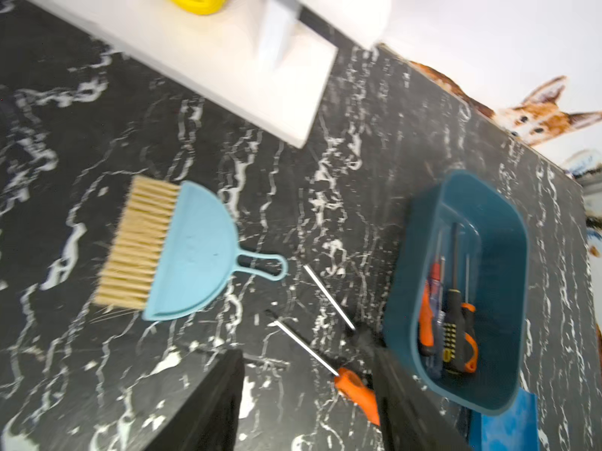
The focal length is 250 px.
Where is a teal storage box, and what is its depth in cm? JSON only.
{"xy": [462, 201], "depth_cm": 36.1}
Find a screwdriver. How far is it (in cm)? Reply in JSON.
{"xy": [347, 382], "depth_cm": 26.0}
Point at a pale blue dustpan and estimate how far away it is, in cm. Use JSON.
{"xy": [202, 251], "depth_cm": 24.3}
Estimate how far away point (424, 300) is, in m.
0.314
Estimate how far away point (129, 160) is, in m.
0.239
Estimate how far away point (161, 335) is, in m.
0.223
